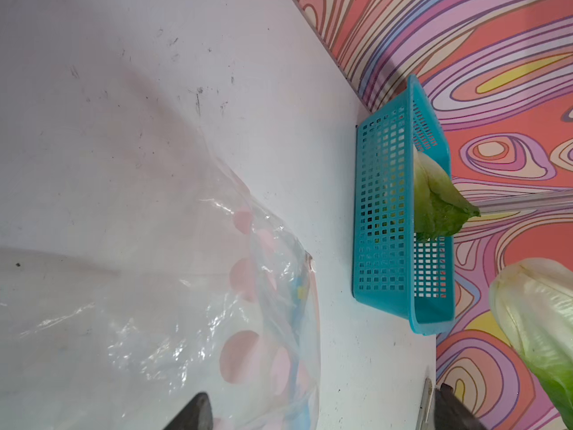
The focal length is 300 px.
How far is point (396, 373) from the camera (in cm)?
58.2
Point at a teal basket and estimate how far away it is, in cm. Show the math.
Position in the image: (401, 268)
Endpoints: (396, 97), (404, 317)
Span in the image = sqrt((404 - 396)^2 + (317 - 97)^2) = 220 px
Physical span ≈ 30.2 cm
Depth = focal length * physical span / span in the image = 300 * 30.2 / 220 = 41.2 cm
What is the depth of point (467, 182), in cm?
83.1
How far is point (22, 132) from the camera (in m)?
0.163
